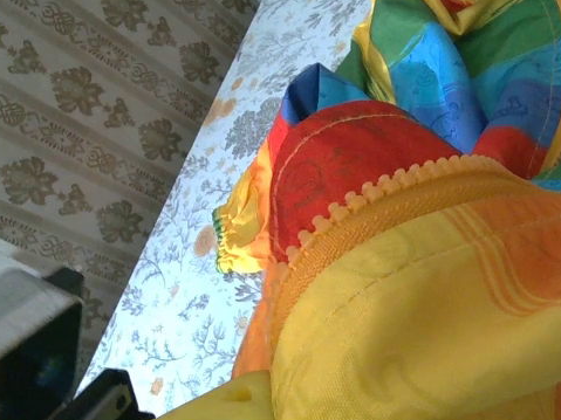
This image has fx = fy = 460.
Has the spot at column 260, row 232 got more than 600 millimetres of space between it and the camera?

nope

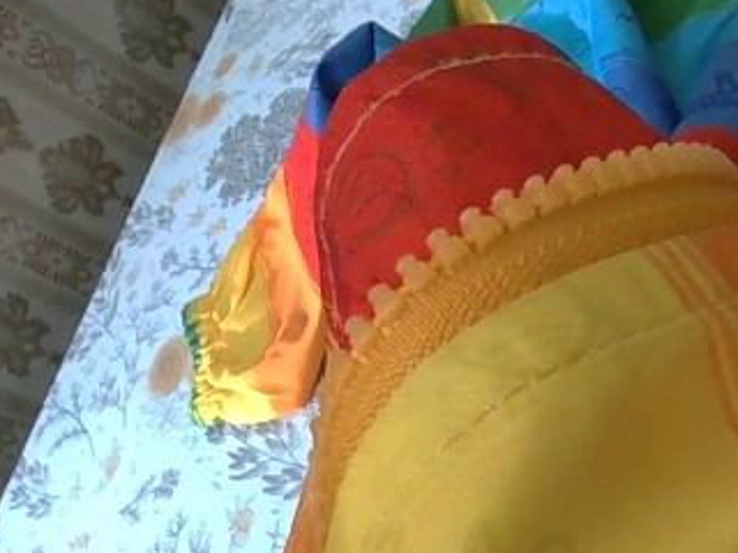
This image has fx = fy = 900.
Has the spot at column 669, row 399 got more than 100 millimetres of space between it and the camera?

nope

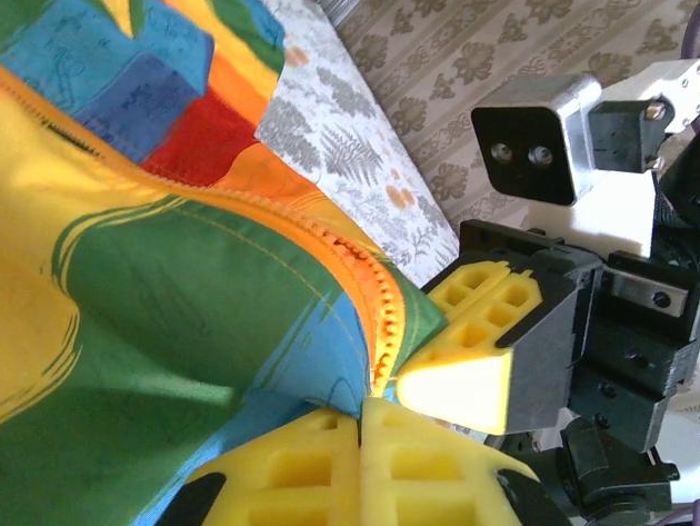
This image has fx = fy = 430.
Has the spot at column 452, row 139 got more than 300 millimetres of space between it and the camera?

yep

